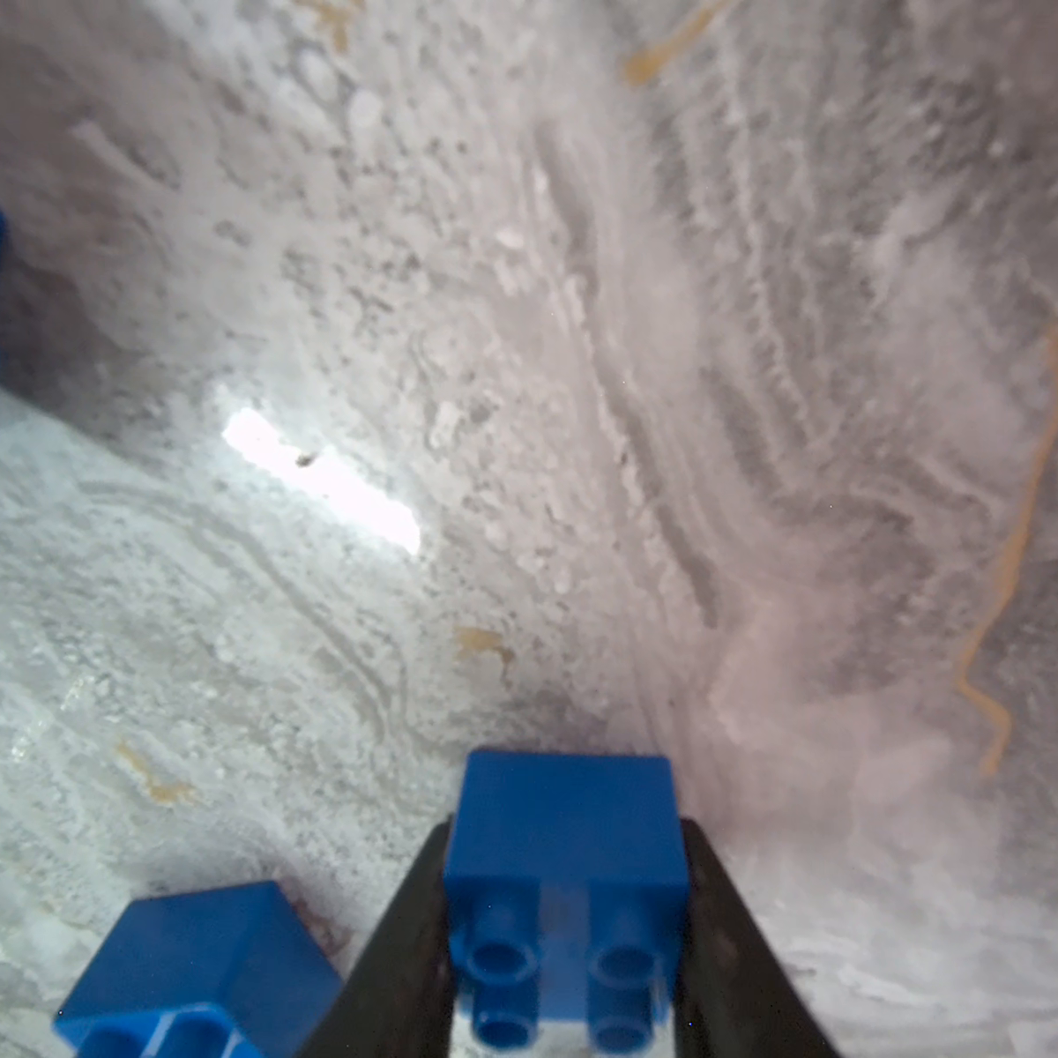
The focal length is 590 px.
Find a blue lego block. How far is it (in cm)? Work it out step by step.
Location: (565, 865)
Edge pixels: (447, 898), (686, 907)
Size in the image = sqrt((686 - 447)^2 + (907 - 898)^2) = 239 px
Physical size ≈ 3.1 cm
Distance from the camera = focal length * physical size / size in the image = 590 * 3.1 / 239 = 7.7 cm
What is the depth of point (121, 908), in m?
0.114
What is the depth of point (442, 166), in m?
0.060
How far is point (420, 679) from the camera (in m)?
0.088
